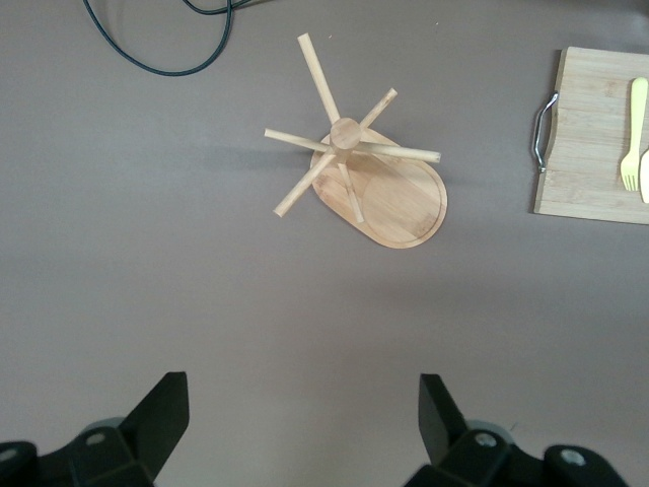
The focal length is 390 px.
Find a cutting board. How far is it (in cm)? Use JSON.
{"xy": [580, 185], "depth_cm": 58.5}
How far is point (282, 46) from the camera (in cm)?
57.0
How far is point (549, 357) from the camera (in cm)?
64.1
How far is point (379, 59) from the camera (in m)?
0.573
